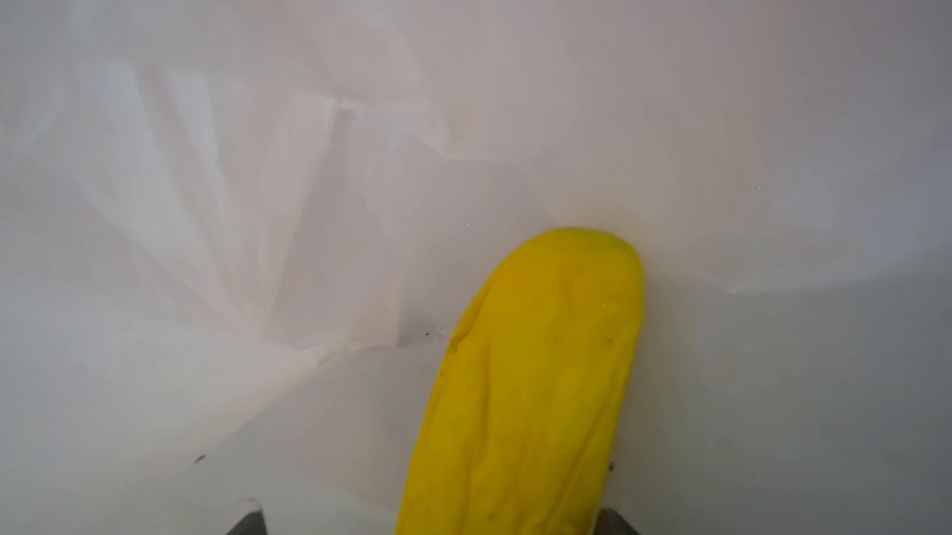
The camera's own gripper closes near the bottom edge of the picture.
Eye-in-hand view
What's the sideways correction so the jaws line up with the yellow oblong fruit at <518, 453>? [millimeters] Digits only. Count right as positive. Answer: 25
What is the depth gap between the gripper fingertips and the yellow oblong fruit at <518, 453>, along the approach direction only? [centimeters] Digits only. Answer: 1.2
